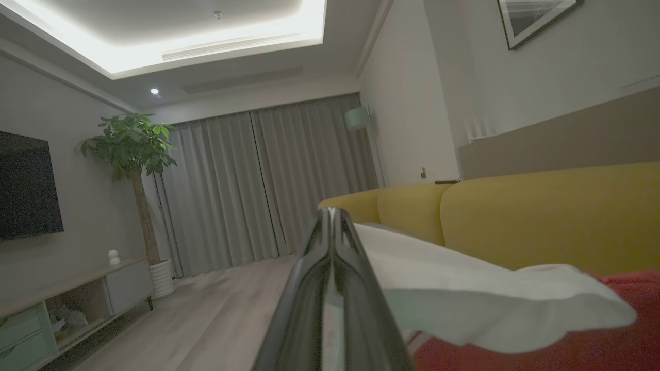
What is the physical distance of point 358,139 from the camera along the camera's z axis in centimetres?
355.7

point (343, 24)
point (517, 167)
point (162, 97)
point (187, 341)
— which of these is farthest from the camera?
point (162, 97)

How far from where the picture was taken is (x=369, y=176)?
11.713 ft

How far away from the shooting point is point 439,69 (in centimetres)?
165.8

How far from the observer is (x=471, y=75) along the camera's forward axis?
5.502 ft

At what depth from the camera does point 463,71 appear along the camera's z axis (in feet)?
5.49

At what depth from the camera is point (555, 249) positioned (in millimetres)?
762

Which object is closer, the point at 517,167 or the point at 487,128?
the point at 517,167

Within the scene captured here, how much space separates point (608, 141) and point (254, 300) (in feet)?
7.36

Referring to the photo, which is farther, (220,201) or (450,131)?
(220,201)

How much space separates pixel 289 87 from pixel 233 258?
243.4cm

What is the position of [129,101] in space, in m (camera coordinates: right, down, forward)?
(-2.456, -1.165, 3.010)

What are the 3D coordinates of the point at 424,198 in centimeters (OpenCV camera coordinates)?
(61.2, 1.2, 161.9)

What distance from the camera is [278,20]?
248.1 centimetres

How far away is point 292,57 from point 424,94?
1705 millimetres

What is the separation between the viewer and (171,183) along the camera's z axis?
10.800ft

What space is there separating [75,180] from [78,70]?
1033 millimetres
